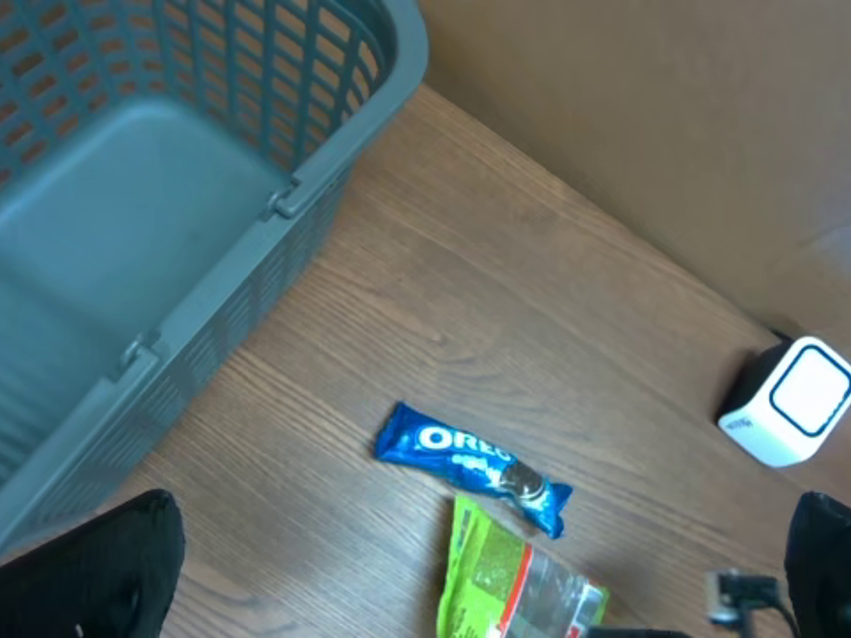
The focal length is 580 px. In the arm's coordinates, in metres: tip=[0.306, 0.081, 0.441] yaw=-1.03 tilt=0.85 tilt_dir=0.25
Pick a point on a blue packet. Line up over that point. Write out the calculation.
Blue packet: pixel (422, 443)
Where the gripper would land: (310, 525)
Gap right in the picture ≈ 0.089 m
Gap up in the picture ≈ 0.072 m
Picture right, in the arm's axes = (cos(yaw), sin(yaw)) = (cos(-1.03), sin(-1.03)) = (0.515, -0.857)
Picture up, in the arm's axes = (-sin(yaw), cos(yaw)) = (0.857, 0.515)
Move = gap right × picture right + gap up × picture up = 0.089 × (0.515, -0.857) + 0.072 × (0.857, 0.515) = (0.108, -0.039) m
Target = tip + move = (0.306, 0.081) + (0.108, -0.039) = (0.414, 0.042) m
Distance to move = √(0.108² + (-0.039)²) = 0.115 m
Lined up already (within 0.02 m)? 0.115 ≥ 0.02, so no
